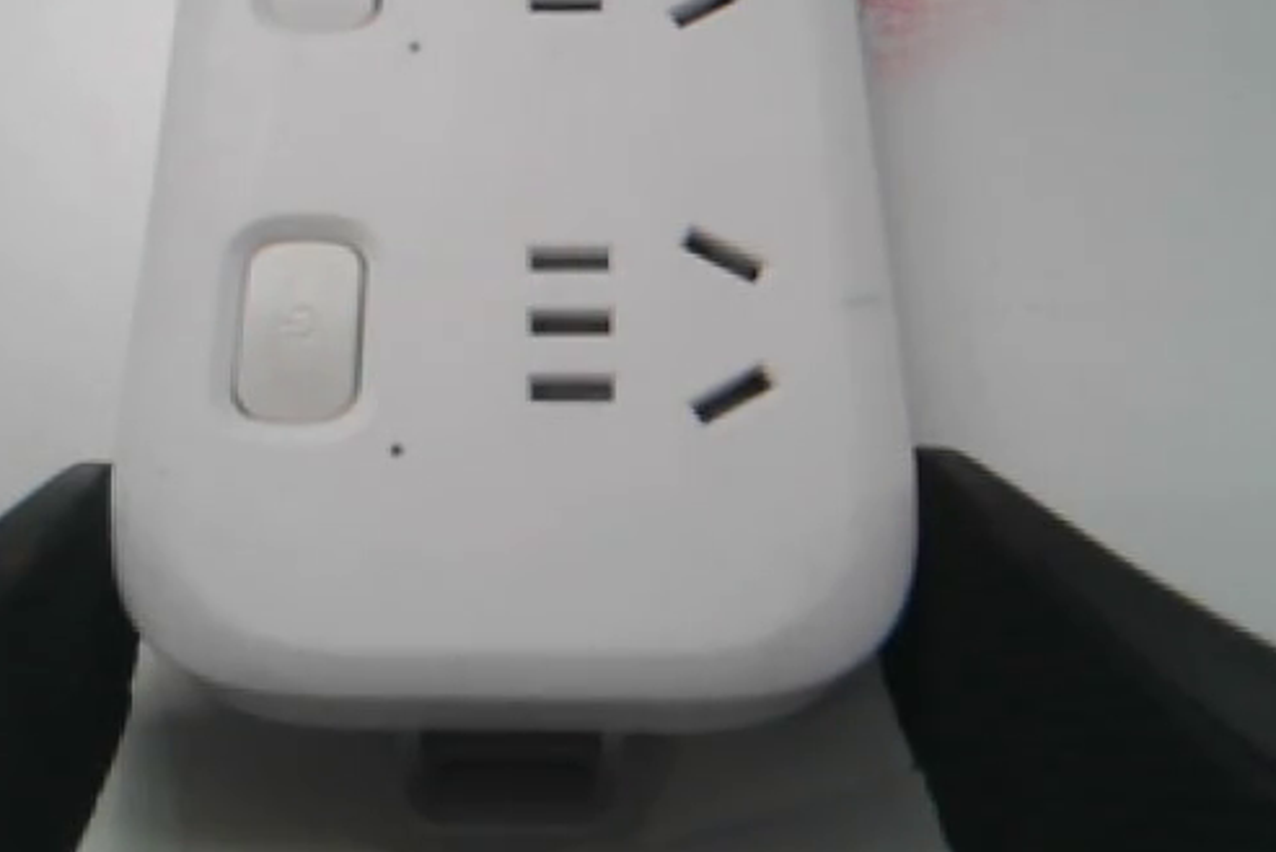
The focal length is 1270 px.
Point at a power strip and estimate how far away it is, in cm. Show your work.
Position in the image: (513, 431)
Edges: (154, 214), (878, 214)
Size in pixels = 878 − 154 = 724 px
Physical size ≈ 6.4 cm
Distance from the camera = focal length × physical size / size in pixels = 1270 × 6.4 / 724 = 11.2 cm
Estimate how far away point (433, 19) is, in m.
0.12
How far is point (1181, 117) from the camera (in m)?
0.15
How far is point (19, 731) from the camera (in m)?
0.09
